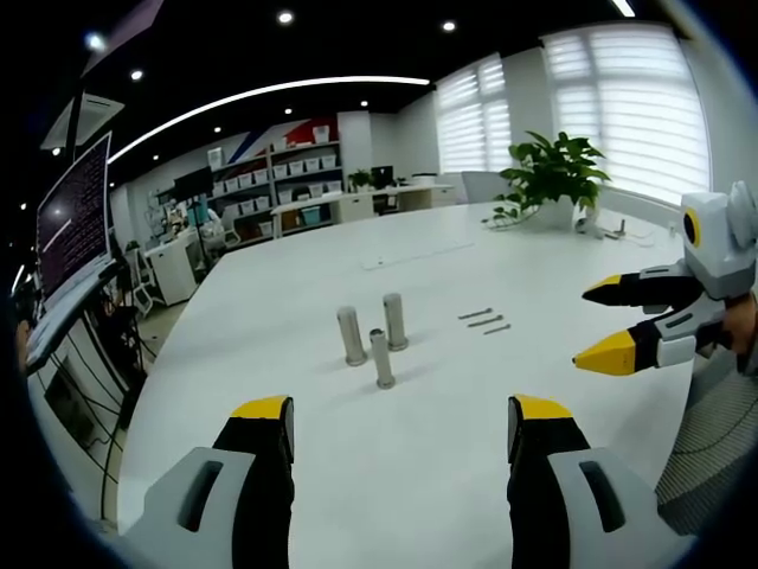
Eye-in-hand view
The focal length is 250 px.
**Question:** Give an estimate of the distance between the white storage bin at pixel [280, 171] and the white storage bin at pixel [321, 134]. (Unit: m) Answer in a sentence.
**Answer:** The white storage bin at pixel [280, 171] and the white storage bin at pixel [321, 134] are 1.116 m apart.

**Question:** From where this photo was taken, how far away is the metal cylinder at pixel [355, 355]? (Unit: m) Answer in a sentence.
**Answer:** Measured from the camera, the metal cylinder at pixel [355, 355] is 0.264 m away.

